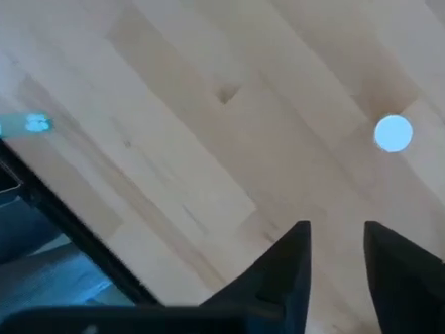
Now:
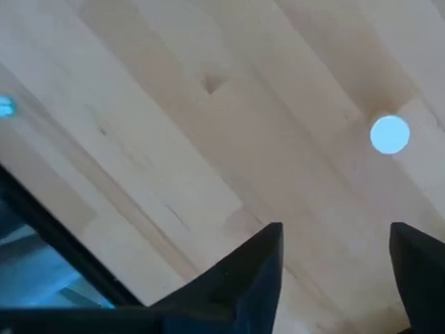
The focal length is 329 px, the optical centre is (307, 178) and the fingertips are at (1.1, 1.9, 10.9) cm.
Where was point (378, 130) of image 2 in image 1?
[382, 129]
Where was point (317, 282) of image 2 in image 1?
[331, 282]
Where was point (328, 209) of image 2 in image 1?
[340, 209]
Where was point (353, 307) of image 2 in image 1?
[366, 308]
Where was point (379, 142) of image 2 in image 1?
[383, 141]
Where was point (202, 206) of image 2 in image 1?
[220, 211]
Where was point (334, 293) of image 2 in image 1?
[348, 293]
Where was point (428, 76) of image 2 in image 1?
[430, 77]
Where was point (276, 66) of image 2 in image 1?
[285, 74]
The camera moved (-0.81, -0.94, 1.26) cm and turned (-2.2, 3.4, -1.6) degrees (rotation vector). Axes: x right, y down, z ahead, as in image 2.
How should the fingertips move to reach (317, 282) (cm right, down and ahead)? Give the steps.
In image 1: (331, 282)
Lens distortion: small, but the parallax is too slight for a reliable depth
Estimated depth ≈ 33.5 cm
Right of the camera = (x - centre x) × depth / focal length = (317 - 307) × 33.5 / 329 = 1.0 cm
Down from the camera = (y - centre y) × depth / focal length = (282 - 178) × 33.5 / 329 = 10.6 cm
From the fingertips = (right, down, depth) - fingertips = (1.0, 10.6, 33.5) - (1.1, 1.9, 10.9) = (-0.1, 8.7, 22.6) cm
Is that point where the fingertips would close? no
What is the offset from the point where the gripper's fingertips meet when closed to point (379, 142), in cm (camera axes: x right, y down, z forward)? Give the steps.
In image 1: (383, 141)
Lens distortion: small
Corrected for the turn = (383, 141) rotated by (2.2, -3.4, 1.6) degrees = (364, 131)
Parallax in x = 364 - 379 = -15 px
Pixels from centre = 364 - 307 = 57 px
Depth = (focal length × move right - pixels from centre × move ahead) / parallax = (329 × (-0.81) - 57 × 1.26) / (-15) = (-266.49 - 71.82) / (-15) = -338.31 / (-15) = 22.6 cm
Right of the camera = (x - centre x) × depth / focal length = (379 - 307) × 22.6 / 329 = 4.9 cm
Down from the camera = (y - centre y) × depth / focal length = (142 - 178) × 22.6 / 329 = -2.5 cm
From the fingertips = (right, down, depth) - fingertips = (4.9, -2.5, 22.6) - (1.1, 1.9, 10.9) = (3.8, -4.4, 11.7) cm
Is that point where the fingertips would close? no
